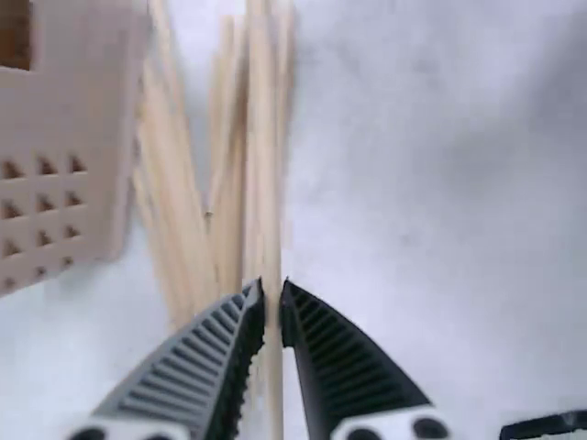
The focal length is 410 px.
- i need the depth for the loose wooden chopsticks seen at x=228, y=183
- About 204 mm
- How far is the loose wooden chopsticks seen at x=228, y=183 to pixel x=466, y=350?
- About 140 mm
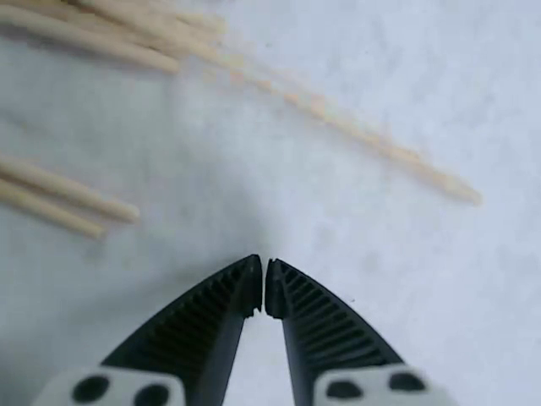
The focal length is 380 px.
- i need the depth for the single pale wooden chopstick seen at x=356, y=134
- About 153 mm
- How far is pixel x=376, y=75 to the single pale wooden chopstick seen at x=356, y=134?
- About 25 mm
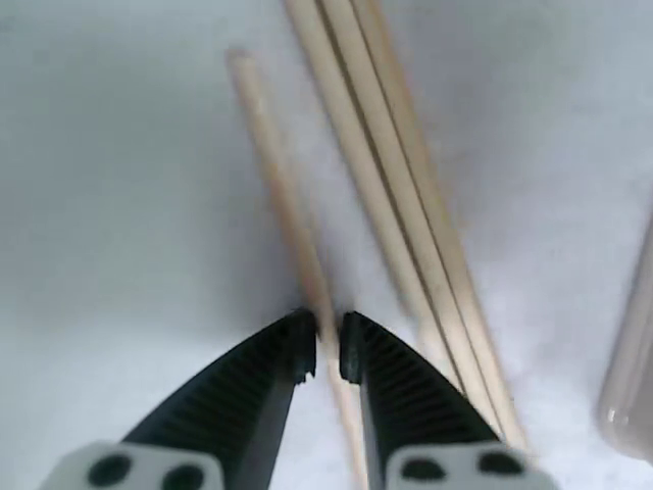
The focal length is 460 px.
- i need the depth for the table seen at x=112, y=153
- About 114 mm
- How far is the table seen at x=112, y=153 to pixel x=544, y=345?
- About 136 mm
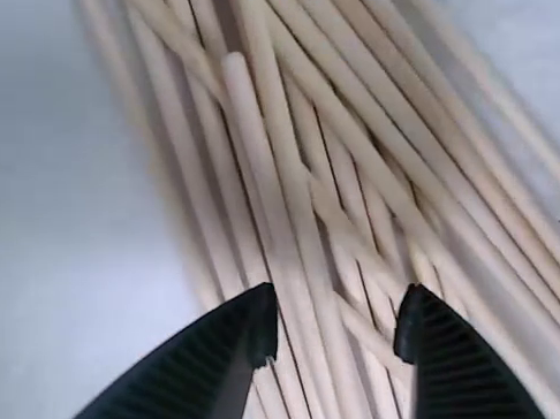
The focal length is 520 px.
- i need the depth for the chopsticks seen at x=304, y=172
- About 137 mm
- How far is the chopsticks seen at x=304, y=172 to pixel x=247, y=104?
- About 23 mm
